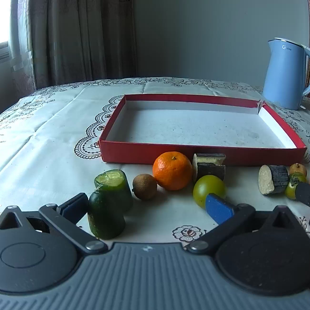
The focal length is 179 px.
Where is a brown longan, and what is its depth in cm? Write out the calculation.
Location: (144, 186)
Endpoints: (144, 173), (144, 200)
Size in pixels = 200 - 173 = 27 px
Actual size ≈ 2.7 cm
Distance = focal length × actual size / size in pixels = 179 × 2.7 / 27 = 17.9 cm
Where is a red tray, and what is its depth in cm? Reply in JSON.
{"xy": [178, 147], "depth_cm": 20.0}
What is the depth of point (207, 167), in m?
0.18
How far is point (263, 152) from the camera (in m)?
0.20
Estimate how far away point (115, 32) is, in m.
1.01
